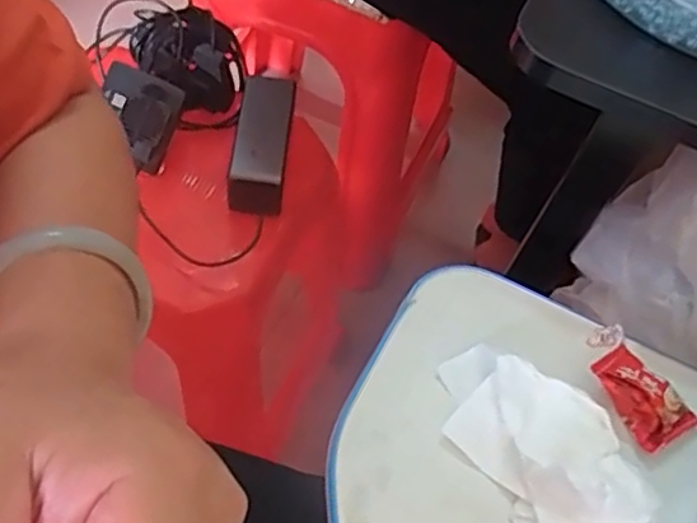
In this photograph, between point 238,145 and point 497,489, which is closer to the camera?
point 497,489

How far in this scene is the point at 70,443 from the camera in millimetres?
158

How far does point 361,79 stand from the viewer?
3.102 feet

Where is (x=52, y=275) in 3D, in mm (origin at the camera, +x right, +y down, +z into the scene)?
(-106, 5, 256)

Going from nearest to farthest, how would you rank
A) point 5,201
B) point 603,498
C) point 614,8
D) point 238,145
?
point 5,201, point 603,498, point 614,8, point 238,145

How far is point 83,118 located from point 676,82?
307 millimetres

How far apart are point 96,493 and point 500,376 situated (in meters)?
0.28

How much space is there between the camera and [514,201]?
96.6cm

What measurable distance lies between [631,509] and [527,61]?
9.35 inches

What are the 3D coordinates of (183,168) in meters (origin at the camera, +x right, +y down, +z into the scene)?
(-0.161, -0.090, 0.712)

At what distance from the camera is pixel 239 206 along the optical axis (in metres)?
0.67

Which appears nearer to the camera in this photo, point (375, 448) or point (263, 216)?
point (375, 448)

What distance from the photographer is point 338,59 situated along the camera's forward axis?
0.93m

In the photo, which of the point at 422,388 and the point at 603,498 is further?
the point at 422,388

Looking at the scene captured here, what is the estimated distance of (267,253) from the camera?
708 millimetres

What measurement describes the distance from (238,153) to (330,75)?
2.571 feet

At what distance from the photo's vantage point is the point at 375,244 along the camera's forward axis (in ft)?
3.70

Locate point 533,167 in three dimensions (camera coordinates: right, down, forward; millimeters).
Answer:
(217, -110, 901)

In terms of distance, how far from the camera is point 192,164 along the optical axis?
71.5 cm

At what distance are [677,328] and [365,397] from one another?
20.5cm

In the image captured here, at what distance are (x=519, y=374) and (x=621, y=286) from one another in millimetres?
124

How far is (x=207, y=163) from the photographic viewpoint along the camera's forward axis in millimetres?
718

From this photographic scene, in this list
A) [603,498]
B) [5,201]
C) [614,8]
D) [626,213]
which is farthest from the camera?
[626,213]
